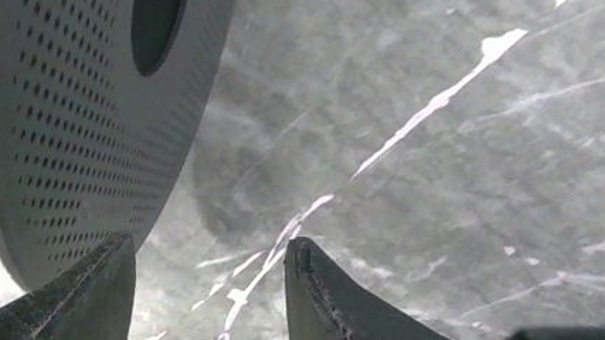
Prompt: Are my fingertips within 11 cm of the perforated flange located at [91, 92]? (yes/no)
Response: Yes.

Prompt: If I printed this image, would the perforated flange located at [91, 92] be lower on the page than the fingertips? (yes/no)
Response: No.

